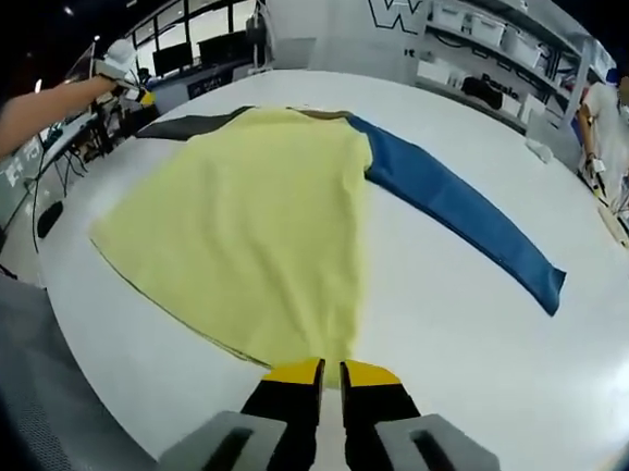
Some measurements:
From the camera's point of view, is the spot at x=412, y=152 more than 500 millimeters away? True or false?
false
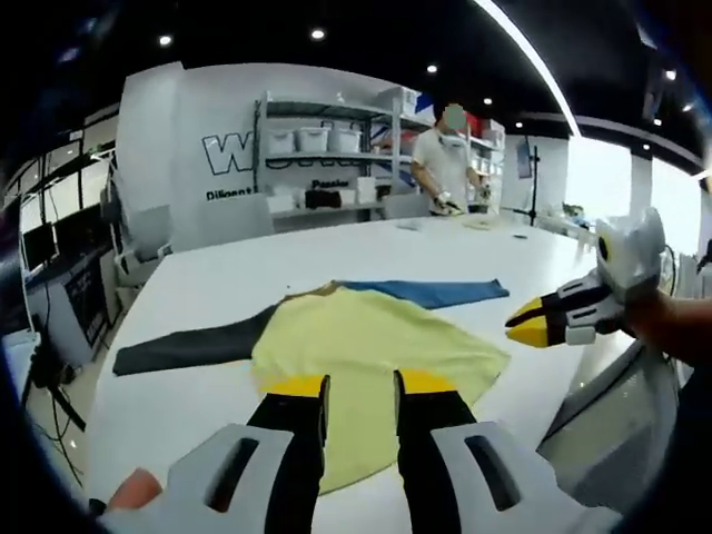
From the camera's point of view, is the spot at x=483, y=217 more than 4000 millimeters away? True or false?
false
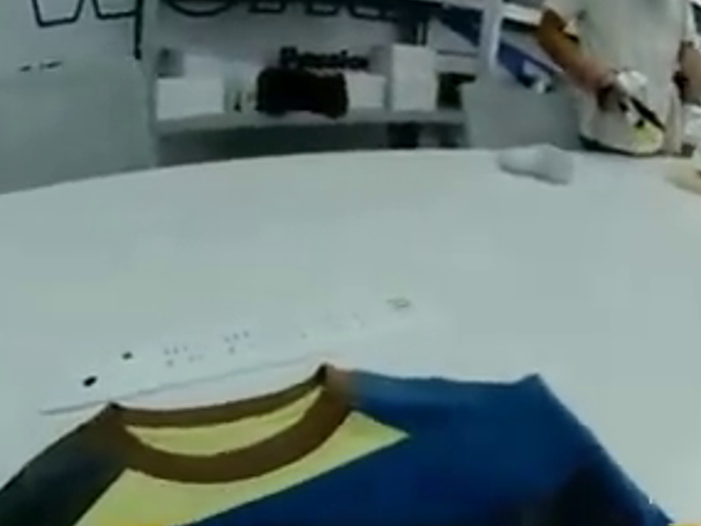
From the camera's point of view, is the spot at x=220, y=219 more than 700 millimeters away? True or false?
false
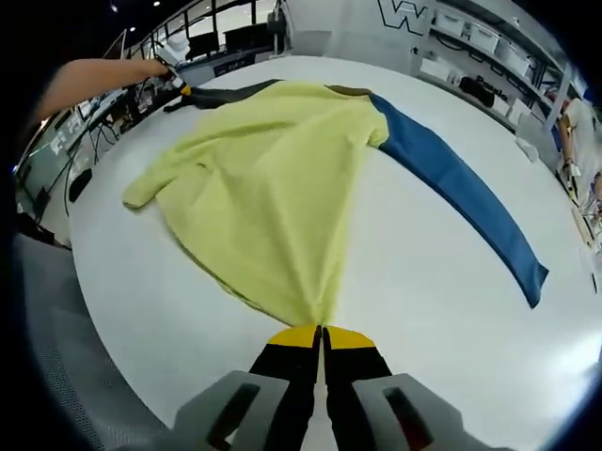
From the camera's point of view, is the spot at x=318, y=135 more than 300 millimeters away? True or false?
false
